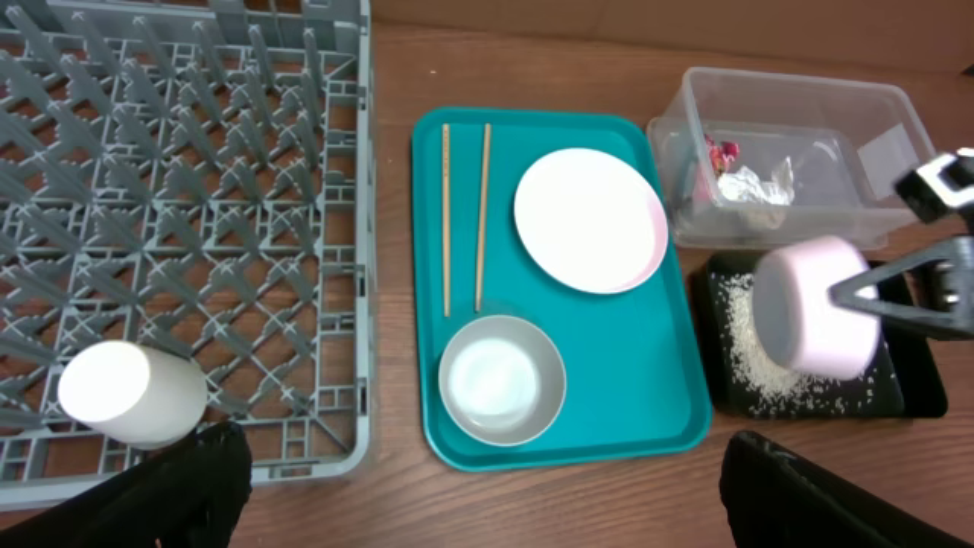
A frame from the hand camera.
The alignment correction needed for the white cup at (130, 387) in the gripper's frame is 24.5 cm left and 14.4 cm down.
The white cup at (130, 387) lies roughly 34.5 cm from the fingertips.
